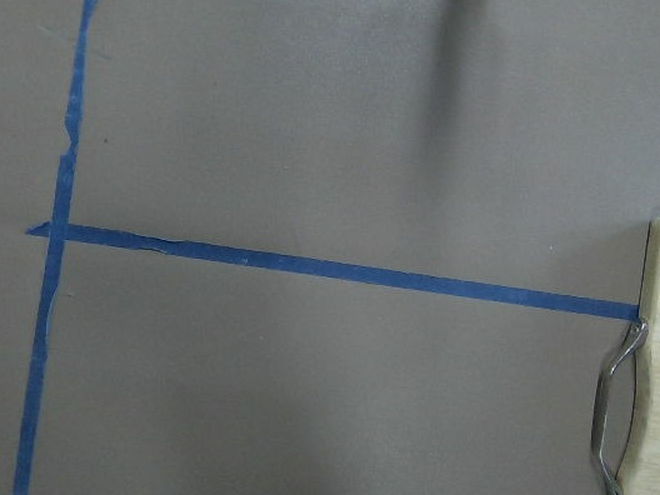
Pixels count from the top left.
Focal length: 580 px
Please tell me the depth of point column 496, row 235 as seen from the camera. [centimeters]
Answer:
Around 35.0 cm.
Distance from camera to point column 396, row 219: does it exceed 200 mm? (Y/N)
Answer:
Y
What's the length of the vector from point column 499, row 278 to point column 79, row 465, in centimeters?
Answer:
Somewhere around 27.9 cm.
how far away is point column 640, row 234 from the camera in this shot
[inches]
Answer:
Somewhere near 13.8 in.
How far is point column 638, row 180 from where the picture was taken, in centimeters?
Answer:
Maybe 35.0 cm.
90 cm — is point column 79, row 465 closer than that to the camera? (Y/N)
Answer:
Y
